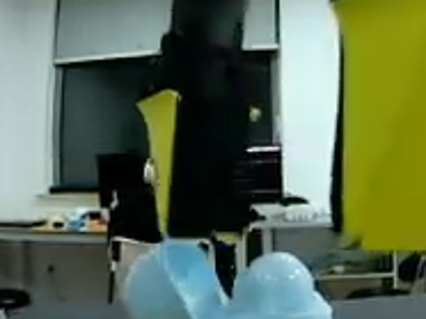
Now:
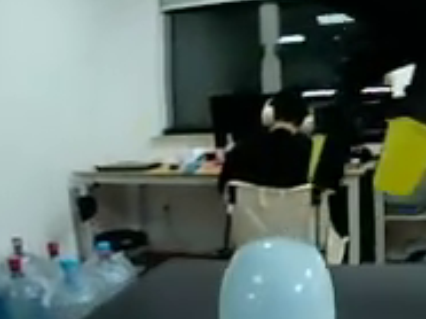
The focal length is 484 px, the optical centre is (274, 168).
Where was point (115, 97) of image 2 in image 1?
[2, 151]
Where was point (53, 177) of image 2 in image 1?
out of view
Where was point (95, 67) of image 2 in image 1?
out of view
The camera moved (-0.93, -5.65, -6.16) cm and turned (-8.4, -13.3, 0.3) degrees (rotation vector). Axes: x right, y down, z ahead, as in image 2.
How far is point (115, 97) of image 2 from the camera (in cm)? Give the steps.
Same point in image 1: (2, 151)
Lens distortion: too large to triangulate
Depth ~ 319.3 cm
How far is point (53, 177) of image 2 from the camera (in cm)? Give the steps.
Same point in image 1: out of view, so can't triangulate
Depth ~ 256.9 cm
